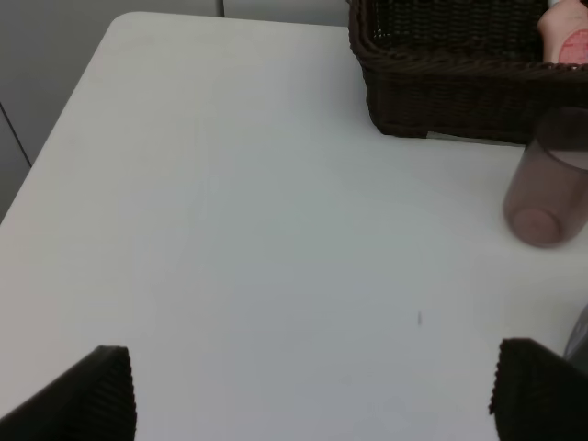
If the image centre were the origin and the x-axis pointed left, would the cup's x value be positive or negative?
(1) positive
(2) negative
-> 2
Between saying the cup is on the photo's right and saying it is on the photo's left, which is the mistake, the second or the first?
(1) the second
(2) the first
-> 1
To centre the dark basket at column 452, row 66 in the next shot, should the wrist yaw left or right?
(1) right
(2) left
-> 1
